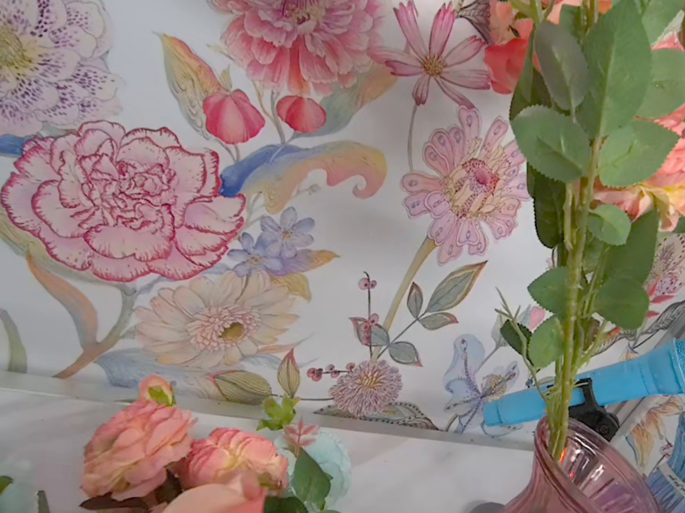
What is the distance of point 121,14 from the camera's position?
40.7 centimetres

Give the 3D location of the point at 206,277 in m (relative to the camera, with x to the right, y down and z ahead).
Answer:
(-0.115, 0.020, 0.511)

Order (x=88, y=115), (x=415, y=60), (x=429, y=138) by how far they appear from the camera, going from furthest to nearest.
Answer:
(x=429, y=138) → (x=415, y=60) → (x=88, y=115)

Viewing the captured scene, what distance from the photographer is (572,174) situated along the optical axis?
25.5 centimetres

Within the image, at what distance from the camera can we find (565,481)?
290mm

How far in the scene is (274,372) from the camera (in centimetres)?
58.2

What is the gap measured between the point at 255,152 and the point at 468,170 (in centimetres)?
20.2

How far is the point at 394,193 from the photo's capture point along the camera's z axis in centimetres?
52.2

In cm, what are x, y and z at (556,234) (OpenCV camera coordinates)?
(13.3, -1.3, 31.9)

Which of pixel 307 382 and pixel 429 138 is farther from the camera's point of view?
pixel 307 382

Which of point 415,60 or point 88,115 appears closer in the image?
point 88,115

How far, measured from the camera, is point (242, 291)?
1.728 ft

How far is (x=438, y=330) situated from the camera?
62.1cm

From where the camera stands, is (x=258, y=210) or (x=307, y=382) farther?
(x=307, y=382)

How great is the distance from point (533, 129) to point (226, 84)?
0.261 metres

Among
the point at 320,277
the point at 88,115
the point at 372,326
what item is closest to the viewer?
the point at 88,115

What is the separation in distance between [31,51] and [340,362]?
35.8cm

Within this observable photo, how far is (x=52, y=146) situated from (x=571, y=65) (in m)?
0.359

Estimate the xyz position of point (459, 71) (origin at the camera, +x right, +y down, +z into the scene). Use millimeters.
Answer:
(106, -151, 482)

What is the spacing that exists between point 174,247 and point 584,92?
14.06 inches

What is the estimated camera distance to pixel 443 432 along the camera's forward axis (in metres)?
0.695

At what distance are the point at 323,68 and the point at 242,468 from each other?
0.292 metres

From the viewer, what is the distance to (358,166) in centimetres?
49.9
